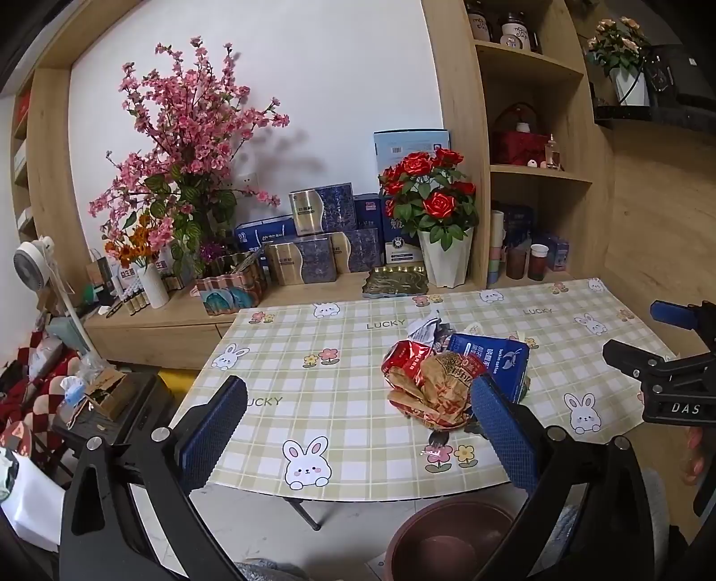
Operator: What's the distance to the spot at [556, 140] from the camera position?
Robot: 27.4 in
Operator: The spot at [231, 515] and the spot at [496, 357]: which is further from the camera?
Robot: The spot at [231, 515]
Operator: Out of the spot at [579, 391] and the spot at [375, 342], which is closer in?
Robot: The spot at [579, 391]
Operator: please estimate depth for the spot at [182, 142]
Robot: 28.6 in
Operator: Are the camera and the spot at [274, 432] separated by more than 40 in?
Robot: No
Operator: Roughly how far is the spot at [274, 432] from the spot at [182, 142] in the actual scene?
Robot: 38.3 in
